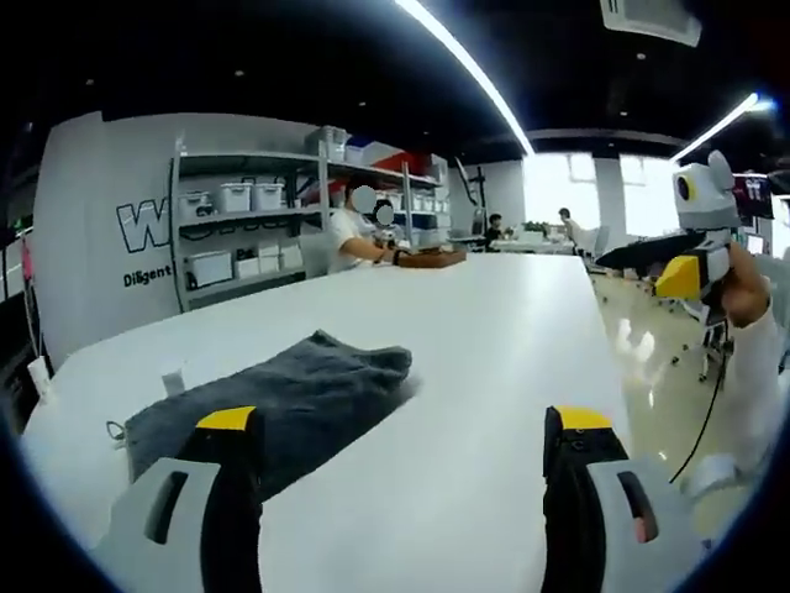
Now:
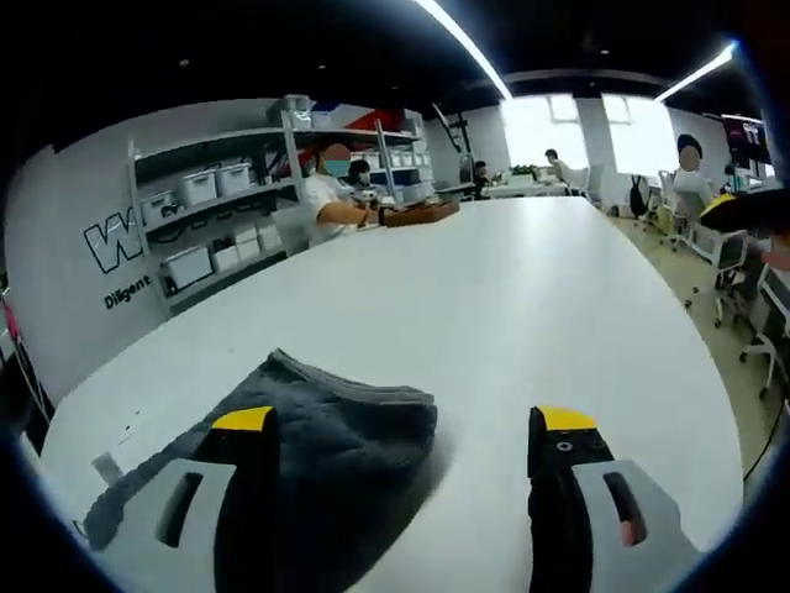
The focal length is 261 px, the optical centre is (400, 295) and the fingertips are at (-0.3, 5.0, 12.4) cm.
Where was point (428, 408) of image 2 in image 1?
[406, 356]
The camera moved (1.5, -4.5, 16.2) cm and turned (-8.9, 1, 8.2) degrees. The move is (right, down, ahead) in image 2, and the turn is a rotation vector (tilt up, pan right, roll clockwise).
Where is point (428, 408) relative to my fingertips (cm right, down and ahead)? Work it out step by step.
Match in image 1: (406, 356)
Lens distortion: small
Without the rotation = (406, 356) rotated by (8.9, -1, -8.2) degrees = (407, 313)
Shift in y = 313 - 408 = -95 px
Pixels from centre = 313 - 295 = 18 px
Depth = (focal length · move down - pixels from centre · move ahead) / shift = (261 · (-4.5) - 18 · 16.2) / (-95) = (-1174.5 - 291.6) / (-95) = -1466.1 / (-95) = 15.4 cm
Right of the camera ≈ 1.8 cm
Down from the camera ≈ 7.2 cm
Offset = (right, down, depth) - fingertips = (1.8, 7.2, 15.4) - (-0.3, 5.0, 12.4) = (2.1, 2.2, 3.0) cm
Is that point where the fingertips would close? no
